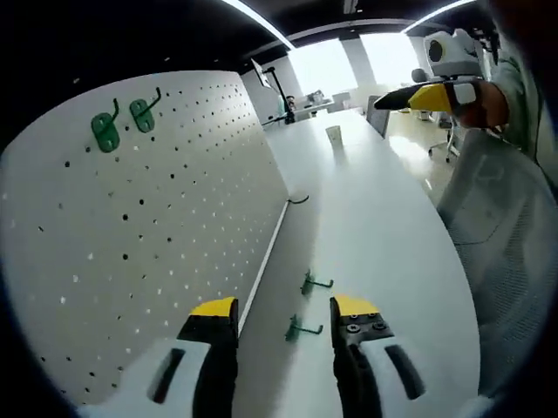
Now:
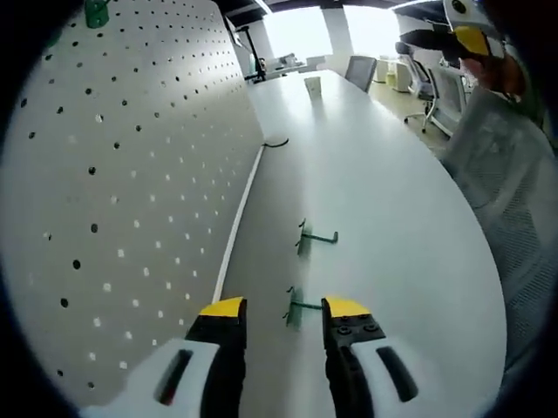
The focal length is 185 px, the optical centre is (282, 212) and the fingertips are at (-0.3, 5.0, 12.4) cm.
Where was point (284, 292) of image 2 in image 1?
[288, 319]
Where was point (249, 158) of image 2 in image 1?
[274, 213]
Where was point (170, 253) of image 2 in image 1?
[195, 293]
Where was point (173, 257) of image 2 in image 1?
[197, 295]
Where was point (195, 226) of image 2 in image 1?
[216, 275]
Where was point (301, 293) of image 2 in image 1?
[300, 321]
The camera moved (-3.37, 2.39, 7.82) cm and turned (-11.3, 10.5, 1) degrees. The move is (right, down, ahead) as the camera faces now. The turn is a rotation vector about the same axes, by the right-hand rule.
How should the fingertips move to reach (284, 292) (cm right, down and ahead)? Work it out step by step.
In image 1: (288, 319)
Lens distortion: too large to triangulate
Depth ≈ 17.4 cm
Right of the camera ≈ 0.3 cm
Down from the camera ≈ 8.1 cm
Offset = (right, down, depth) − fingertips = (0.3, 8.1, 17.4) − (-0.3, 5.0, 12.4) = (0.6, 3.1, 5.0) cm
Would the fingertips close on that exact spot? no
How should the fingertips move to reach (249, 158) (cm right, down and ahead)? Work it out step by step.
In image 1: (274, 213)
Lens distortion: too large to triangulate
Depth ≈ 32.1 cm
Right of the camera ≈ -5.9 cm
Down from the camera ≈ -9.8 cm
Offset = (right, down, depth) − fingertips = (-5.9, -9.8, 32.1) − (-0.3, 5.0, 12.4) = (-5.6, -14.8, 19.7) cm
Would the fingertips close on that exact spot? no
